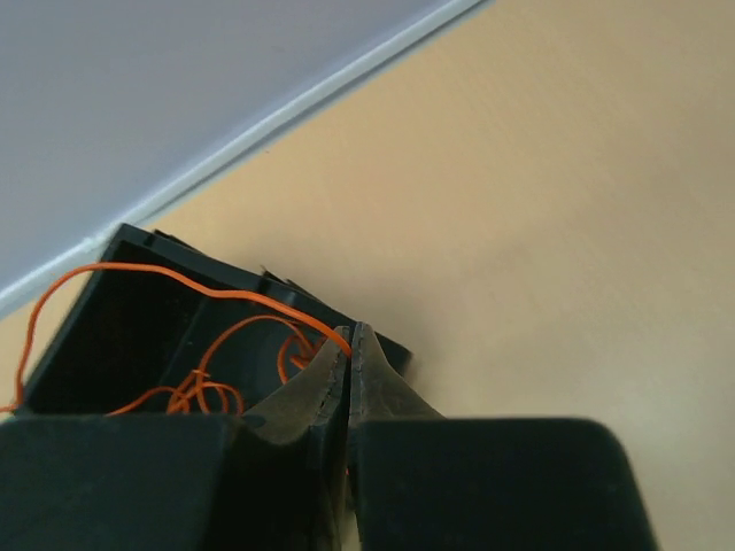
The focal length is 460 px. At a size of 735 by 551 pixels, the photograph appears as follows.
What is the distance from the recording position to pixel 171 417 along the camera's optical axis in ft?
0.114

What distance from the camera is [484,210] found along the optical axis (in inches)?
10.38

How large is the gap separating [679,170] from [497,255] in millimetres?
99

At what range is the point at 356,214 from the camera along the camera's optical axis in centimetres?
30.0

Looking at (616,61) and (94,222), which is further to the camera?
(94,222)

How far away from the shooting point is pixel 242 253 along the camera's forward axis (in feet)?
1.075

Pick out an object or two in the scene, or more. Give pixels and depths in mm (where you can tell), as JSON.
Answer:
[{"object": "black bin", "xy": [103, 344], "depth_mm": 266}, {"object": "orange cable", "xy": [162, 271]}]

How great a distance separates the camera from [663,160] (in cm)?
23.3

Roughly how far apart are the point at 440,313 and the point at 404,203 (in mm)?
78

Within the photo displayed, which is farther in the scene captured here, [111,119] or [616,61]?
[111,119]

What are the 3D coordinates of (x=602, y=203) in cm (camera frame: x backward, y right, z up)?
(-23.7, 12.2, 3.9)

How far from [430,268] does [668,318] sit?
120 mm

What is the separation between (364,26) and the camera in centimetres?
33.9

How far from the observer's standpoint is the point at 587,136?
10.04 inches

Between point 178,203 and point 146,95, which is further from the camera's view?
point 178,203

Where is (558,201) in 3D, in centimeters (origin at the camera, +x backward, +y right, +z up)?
(-24.7, 10.3, 4.2)

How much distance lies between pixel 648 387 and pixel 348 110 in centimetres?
26.6

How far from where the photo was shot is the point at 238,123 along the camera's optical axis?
1.223ft
